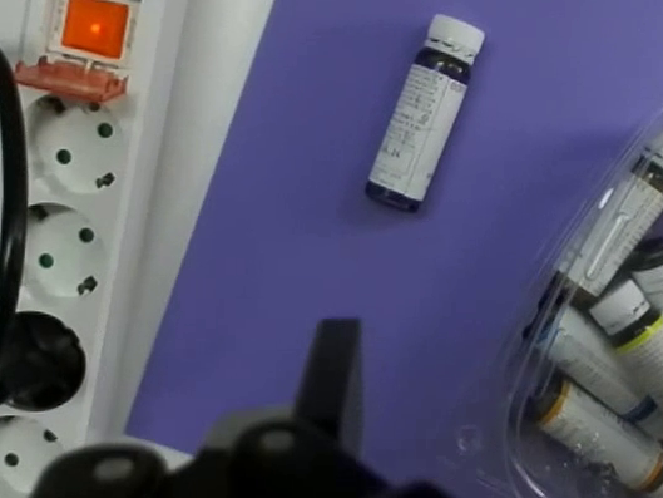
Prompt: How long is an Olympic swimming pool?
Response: 50 metres

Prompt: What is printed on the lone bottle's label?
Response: Text

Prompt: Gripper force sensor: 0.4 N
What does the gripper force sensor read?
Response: 0.4 N

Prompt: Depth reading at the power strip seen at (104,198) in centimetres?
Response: 35.9 centimeters.

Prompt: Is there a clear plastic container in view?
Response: Yes, there is a clear plastic container at the right edge.

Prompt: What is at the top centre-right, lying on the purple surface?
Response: It is a small dark bottle with a white cap and a white label.

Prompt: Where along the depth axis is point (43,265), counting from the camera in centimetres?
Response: 38.0 centimeters.

